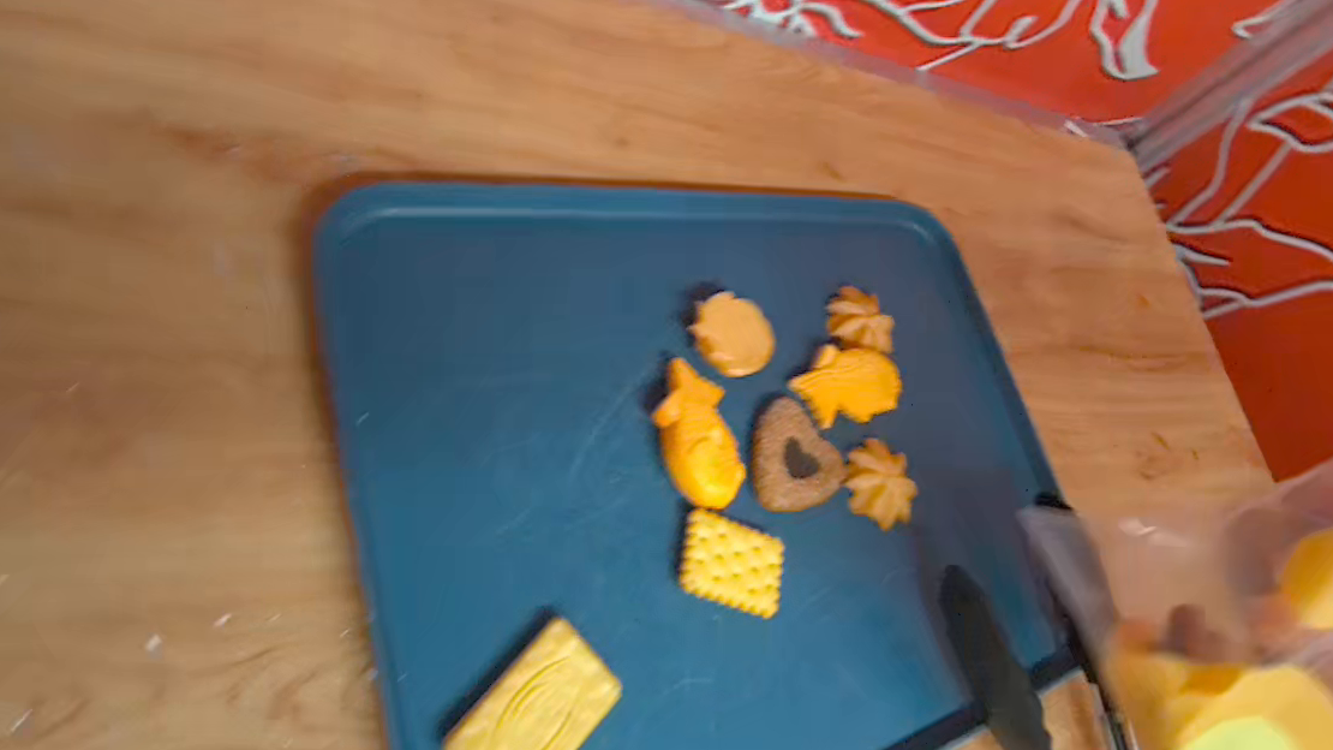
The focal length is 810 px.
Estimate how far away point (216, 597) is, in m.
0.253
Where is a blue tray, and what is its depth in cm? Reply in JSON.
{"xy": [506, 304], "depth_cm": 34.2}
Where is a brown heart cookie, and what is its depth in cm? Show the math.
Position in the image: (794, 464)
Endpoints: (756, 421), (819, 503)
Size in the image = sqrt((819 - 756)^2 + (503 - 421)^2) = 103 px
True size: about 4.6 cm
Depth = focal length * true size / size in the image = 810 * 4.6 / 103 = 36.2 cm
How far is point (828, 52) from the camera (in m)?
0.576
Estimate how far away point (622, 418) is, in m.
0.348
